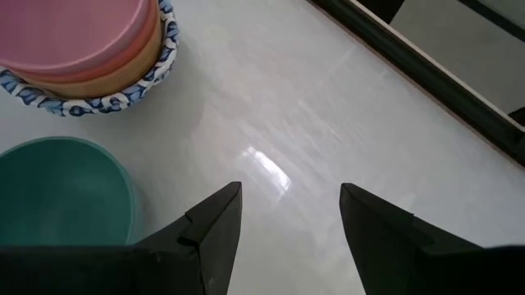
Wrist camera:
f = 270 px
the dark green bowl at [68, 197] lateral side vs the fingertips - left
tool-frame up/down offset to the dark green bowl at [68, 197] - down by 9 cm
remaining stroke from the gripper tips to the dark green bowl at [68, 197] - 15 cm
